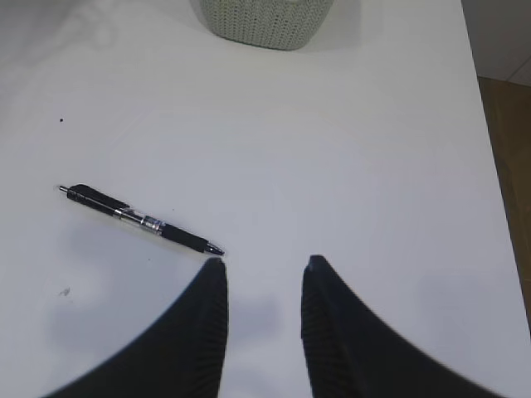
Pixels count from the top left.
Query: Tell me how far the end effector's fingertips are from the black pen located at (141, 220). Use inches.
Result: 9.4 in
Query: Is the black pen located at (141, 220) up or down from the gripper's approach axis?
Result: down
